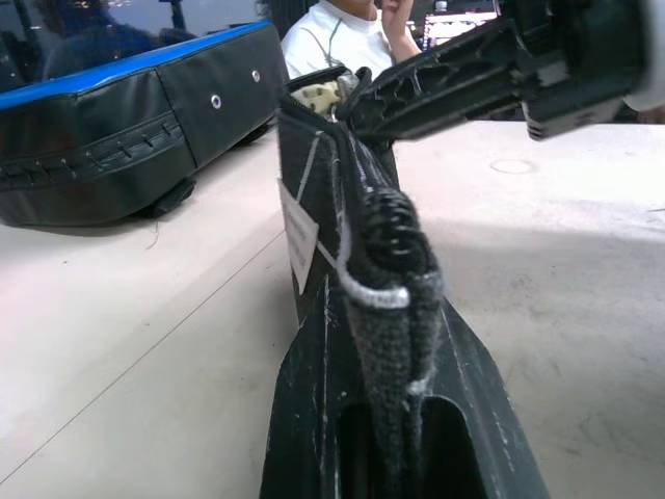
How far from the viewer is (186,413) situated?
0.184 metres

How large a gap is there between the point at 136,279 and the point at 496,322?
245 mm

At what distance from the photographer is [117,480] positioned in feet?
0.517

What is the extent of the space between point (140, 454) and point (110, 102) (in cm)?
27.7

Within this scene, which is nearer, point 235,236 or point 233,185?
point 235,236

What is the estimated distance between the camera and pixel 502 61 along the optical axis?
131mm

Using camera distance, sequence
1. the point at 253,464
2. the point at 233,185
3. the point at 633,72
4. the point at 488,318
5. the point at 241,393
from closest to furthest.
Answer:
the point at 633,72 → the point at 253,464 → the point at 241,393 → the point at 488,318 → the point at 233,185

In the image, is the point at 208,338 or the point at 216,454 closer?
the point at 216,454

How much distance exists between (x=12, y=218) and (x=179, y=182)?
170 mm

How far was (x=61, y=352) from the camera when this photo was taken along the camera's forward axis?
0.233 meters

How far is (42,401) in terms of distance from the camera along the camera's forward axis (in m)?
0.201

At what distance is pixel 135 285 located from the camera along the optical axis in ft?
0.960

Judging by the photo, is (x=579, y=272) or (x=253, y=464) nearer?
(x=253, y=464)

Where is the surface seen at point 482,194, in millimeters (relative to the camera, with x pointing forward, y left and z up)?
(368, -131, 50)

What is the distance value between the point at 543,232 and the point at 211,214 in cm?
28.7

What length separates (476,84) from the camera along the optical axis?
135mm

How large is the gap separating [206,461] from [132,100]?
0.988 ft

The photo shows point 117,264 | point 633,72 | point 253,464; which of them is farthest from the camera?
point 117,264

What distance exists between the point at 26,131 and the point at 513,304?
15.00 inches

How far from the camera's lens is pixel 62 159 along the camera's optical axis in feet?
1.089

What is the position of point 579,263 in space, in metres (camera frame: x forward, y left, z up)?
(0.258, -0.153, -0.008)

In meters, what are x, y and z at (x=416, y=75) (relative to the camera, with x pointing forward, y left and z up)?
(0.141, -0.028, 0.060)

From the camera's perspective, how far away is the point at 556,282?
24.4 centimetres
